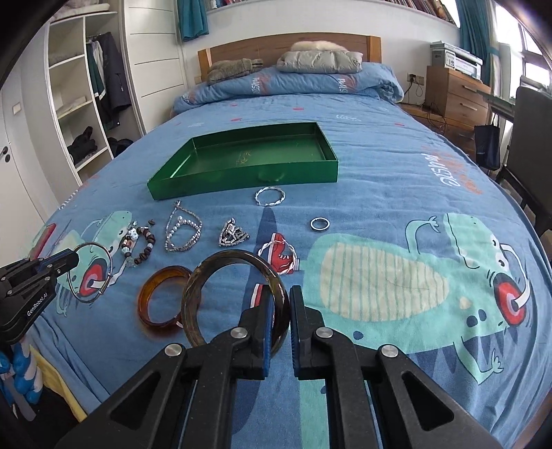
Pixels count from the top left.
Operator: What distance is the silver pendant @ (x=230, y=236) from the camera at? Use cm. Round it.
Robot: approx. 23 cm
Operator: would the silver pendant @ (x=230, y=236) be more than 5.8 cm across
Return a boolean.
Robot: false
Operator: how far is it the silver pendant @ (x=230, y=236) to the green tray @ (x=286, y=153)
Use cm. Round it.
Robot: approx. 22 cm
